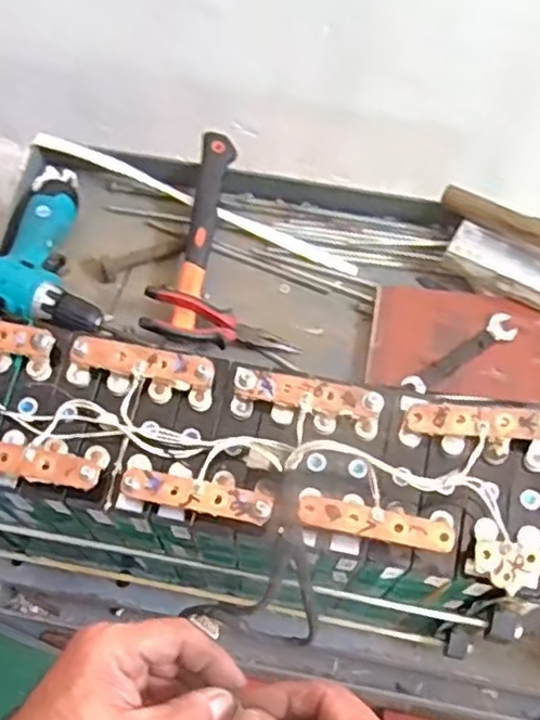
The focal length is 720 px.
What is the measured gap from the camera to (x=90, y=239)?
0.97m

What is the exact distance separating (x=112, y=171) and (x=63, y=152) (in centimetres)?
7.2

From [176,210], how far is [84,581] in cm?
51.2

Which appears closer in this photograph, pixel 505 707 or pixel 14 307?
pixel 505 707

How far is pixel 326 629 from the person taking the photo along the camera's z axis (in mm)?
658

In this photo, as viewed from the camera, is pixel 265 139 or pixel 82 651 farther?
pixel 265 139

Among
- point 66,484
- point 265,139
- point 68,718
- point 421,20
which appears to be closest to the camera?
point 68,718

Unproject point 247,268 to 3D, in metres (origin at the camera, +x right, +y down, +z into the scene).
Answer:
(-0.029, -0.106, 0.952)

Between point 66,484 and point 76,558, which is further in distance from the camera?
point 76,558

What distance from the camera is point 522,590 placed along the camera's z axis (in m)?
0.47

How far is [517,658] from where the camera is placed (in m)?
0.66

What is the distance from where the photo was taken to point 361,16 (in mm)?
1451

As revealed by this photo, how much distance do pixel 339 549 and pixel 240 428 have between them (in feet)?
0.38

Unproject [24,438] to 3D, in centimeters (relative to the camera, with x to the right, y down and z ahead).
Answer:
(-18.1, 6.0, 52.4)

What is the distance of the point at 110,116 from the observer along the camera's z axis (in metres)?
1.69

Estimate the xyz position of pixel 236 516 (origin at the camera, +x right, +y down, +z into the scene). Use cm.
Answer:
(-2.3, 11.0, 48.7)

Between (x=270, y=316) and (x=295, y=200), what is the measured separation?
0.589 ft

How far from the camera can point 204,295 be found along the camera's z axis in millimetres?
923

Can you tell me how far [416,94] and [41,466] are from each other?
1.17 meters

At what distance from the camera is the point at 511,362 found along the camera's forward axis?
2.868 feet

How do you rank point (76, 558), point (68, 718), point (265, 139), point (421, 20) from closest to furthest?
point (68, 718) → point (76, 558) → point (421, 20) → point (265, 139)

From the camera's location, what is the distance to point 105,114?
66.54 inches

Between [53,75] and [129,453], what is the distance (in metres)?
1.35
